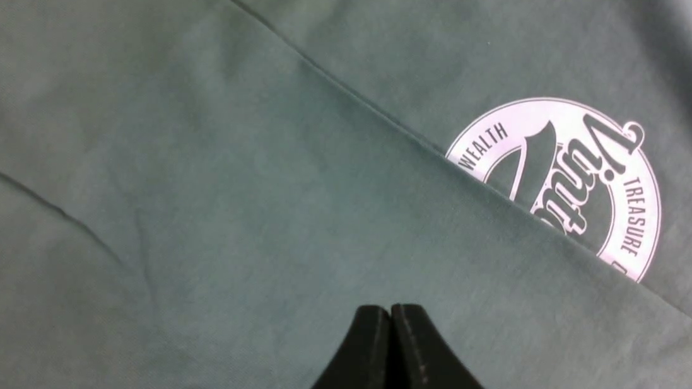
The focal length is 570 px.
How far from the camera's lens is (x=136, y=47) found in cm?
22.2

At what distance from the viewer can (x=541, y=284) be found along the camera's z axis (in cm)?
20.1

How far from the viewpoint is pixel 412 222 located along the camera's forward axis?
0.677 ft

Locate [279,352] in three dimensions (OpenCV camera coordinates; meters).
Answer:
(-0.023, 0.055, 0.201)

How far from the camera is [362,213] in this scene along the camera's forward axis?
0.680ft

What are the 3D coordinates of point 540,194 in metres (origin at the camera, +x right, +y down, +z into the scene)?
(0.070, 0.000, 0.205)

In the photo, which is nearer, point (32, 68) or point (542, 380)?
point (542, 380)

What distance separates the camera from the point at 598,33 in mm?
213

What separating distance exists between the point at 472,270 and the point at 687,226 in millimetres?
78

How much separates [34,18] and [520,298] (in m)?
0.212

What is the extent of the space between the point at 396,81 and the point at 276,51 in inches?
1.83

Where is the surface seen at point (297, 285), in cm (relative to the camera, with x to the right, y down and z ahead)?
(-1.7, 3.2, 20.0)

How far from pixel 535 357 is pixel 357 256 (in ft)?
0.236

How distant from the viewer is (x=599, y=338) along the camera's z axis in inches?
7.78

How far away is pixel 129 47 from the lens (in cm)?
22.2

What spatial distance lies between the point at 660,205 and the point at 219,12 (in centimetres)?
17.8

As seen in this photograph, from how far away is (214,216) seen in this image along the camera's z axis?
205 millimetres

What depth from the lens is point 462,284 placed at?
203mm
